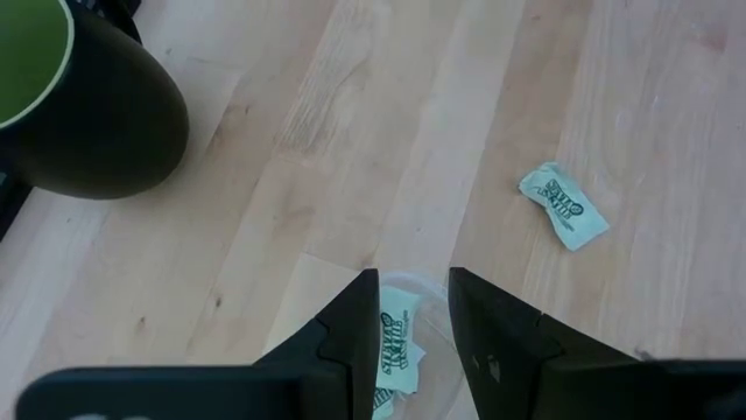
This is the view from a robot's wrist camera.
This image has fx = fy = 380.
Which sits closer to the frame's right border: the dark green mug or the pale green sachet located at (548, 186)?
the pale green sachet

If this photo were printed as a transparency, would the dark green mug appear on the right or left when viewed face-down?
right

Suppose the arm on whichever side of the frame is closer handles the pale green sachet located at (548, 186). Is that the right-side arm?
yes

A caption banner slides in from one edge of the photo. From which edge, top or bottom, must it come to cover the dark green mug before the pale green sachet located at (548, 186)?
top

